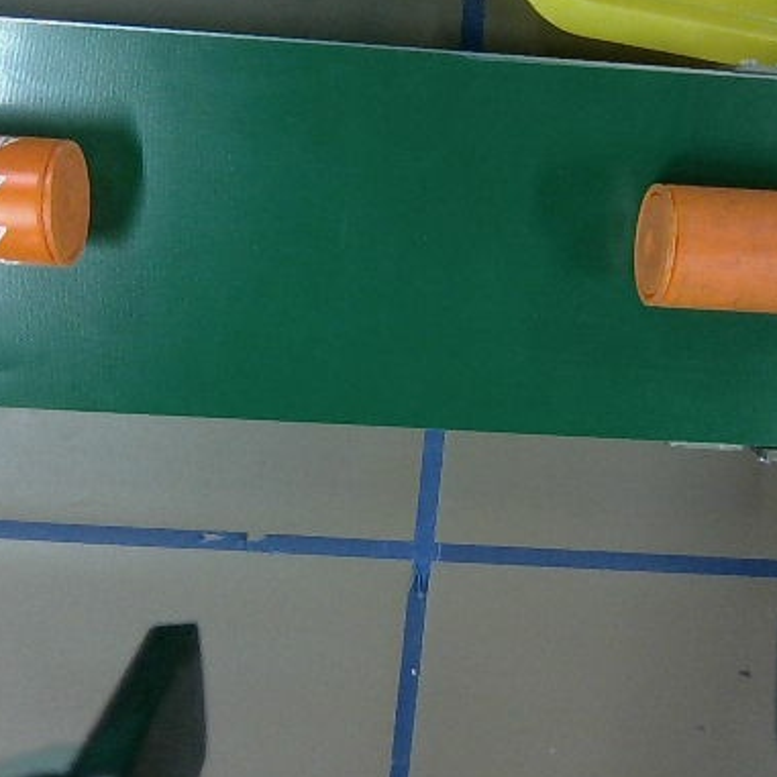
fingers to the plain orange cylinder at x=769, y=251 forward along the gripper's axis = 0.19m
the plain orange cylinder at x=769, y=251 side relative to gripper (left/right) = Right
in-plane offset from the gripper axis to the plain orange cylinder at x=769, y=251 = Right: 0.12m and up: 0.05m
